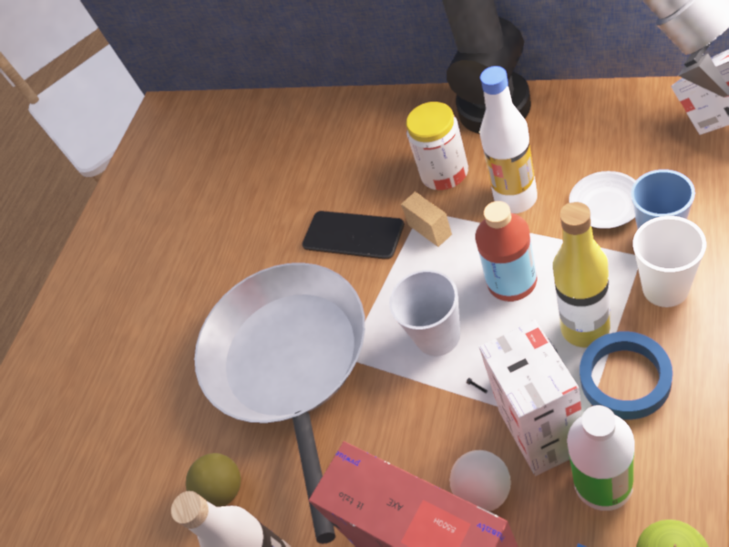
Depth to the ball at (214,479), please.
Answer:
91.9 cm
What's the camera depth reading for the spot at pixel (152,192)?
Answer:
132.4 cm
Is the bottle at (506,145) out past 40 cm from the camera? Return a boolean.
Answer:
True
Find the depth of the spot at pixel (714,19).
Answer:
89.9 cm
What distance separates the cup at (662,196) from the camera?
Answer:
98.0 cm
What's the depth of the bowl at (606,198) in this frame?
Answer:
105.9 cm
